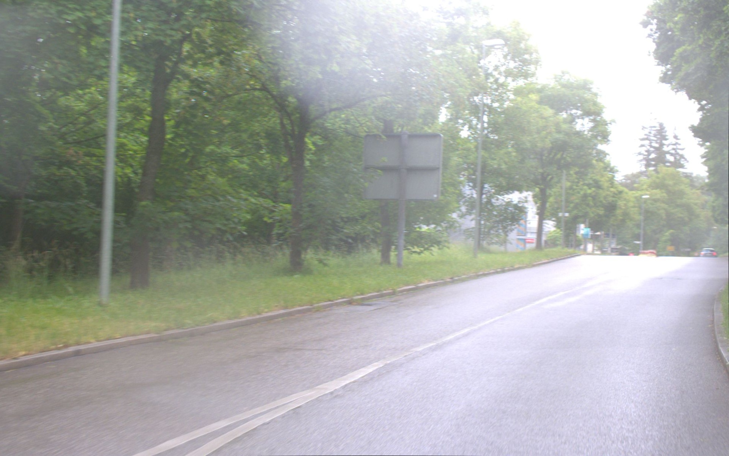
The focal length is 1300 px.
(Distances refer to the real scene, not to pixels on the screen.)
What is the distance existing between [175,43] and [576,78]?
5655cm

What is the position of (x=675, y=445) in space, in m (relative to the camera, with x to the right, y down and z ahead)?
(2.14, 1.50, 8.89)

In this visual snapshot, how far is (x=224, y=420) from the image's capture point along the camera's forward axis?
9.71m

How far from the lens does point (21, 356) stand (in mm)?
13548

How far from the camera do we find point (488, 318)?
21770 mm

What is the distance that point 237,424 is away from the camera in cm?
952

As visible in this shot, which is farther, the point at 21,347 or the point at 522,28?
the point at 522,28

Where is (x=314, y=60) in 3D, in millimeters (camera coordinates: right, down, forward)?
(-991, -3373, 27170)

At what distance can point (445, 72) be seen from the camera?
1456 inches

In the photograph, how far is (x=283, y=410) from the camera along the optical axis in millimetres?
10282

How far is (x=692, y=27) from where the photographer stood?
1165 inches

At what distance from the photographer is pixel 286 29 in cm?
2731

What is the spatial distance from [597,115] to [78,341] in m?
61.7

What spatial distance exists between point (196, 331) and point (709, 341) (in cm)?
686

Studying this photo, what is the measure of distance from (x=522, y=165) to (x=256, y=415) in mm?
57486

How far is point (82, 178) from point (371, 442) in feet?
105

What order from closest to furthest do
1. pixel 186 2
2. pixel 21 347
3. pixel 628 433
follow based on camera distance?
pixel 628 433, pixel 21 347, pixel 186 2

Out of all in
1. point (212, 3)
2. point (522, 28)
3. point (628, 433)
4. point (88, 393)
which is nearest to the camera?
point (628, 433)

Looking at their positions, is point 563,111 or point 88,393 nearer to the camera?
point 88,393

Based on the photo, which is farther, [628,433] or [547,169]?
[547,169]

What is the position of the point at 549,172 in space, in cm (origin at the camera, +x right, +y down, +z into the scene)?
(926, -248, 6413)

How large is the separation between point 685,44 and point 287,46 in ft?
44.5

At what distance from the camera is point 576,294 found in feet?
97.0
